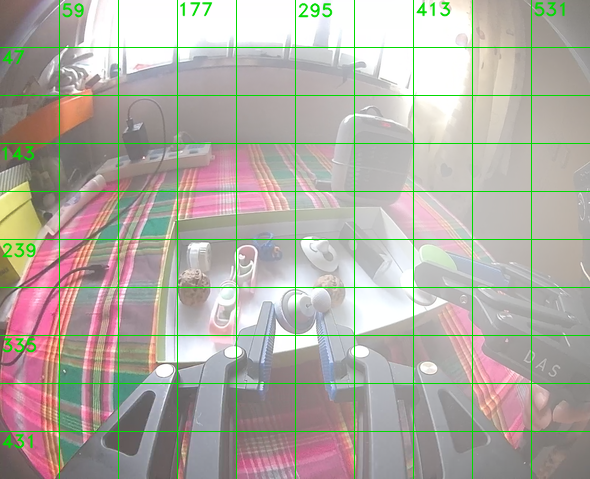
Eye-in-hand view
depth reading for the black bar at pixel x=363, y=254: 0.230 m
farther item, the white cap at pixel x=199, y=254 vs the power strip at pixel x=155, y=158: the power strip
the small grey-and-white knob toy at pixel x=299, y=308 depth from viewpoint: 0.107 m
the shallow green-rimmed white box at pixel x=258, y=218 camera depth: 0.233 m
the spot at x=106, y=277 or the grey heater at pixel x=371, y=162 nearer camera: the spot at x=106, y=277
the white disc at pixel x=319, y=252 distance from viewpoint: 0.215 m
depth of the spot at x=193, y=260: 0.190 m
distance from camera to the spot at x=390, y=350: 0.172 m
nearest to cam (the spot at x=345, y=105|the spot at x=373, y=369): the spot at x=373, y=369
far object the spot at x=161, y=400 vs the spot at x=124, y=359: the spot at x=124, y=359
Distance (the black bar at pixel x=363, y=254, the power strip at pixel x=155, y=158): 0.403 m
